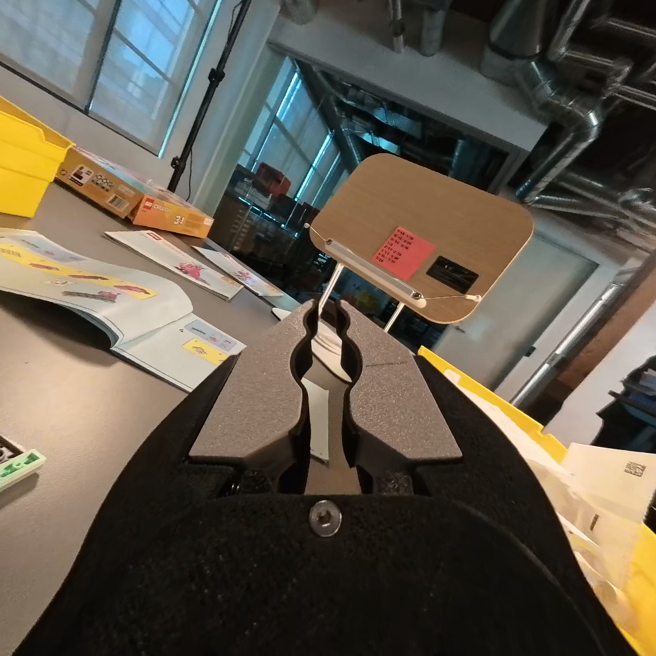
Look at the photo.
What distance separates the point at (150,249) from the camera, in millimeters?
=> 445 mm
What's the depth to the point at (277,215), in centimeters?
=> 436.8 cm
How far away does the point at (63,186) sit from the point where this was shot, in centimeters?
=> 49.3 cm
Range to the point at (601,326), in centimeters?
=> 226.7 cm
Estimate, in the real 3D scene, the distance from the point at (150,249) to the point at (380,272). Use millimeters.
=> 376 mm
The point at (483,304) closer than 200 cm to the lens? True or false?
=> false
